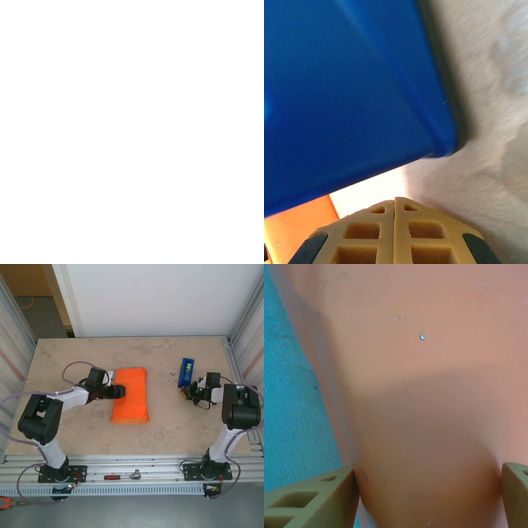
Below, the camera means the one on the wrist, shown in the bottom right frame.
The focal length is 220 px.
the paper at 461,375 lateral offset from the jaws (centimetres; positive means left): -1.5
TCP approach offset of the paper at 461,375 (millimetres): 22
